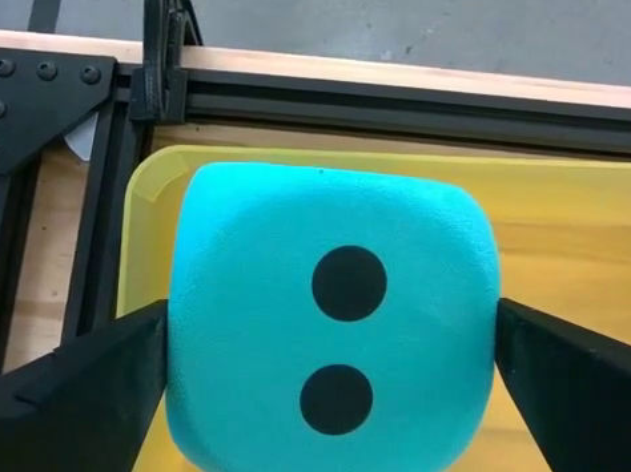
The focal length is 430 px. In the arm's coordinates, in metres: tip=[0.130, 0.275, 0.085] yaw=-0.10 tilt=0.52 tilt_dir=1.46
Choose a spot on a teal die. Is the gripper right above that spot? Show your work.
Teal die: at (330, 334)
Going straight down, the gripper lands at: (335, 314)
Error right in the image ≈ -0.002 m
Error up in the image ≈ -0.005 m
Image right, in the arm's axes = (cos(yaw), sin(yaw)) = (cos(-0.10), sin(-0.10)) = (0.995, -0.100)
Image up, in the arm's axes = (-sin(yaw), cos(yaw)) = (0.100, 0.995)
Move = error right * image right + error up * image up = -0.002 * (0.995, -0.100) + (-0.005) * (0.100, 0.995) = (-0.002, -0.005) m
Target = tip + move = (0.130, 0.275) + (-0.002, -0.005) = (0.128, 0.270) m
Length of the move = sqrt((-0.002)^2 + (-0.005)^2) = 0.005 m
Lined up (within 0.02 m)? 0.005 < 0.02, so yes
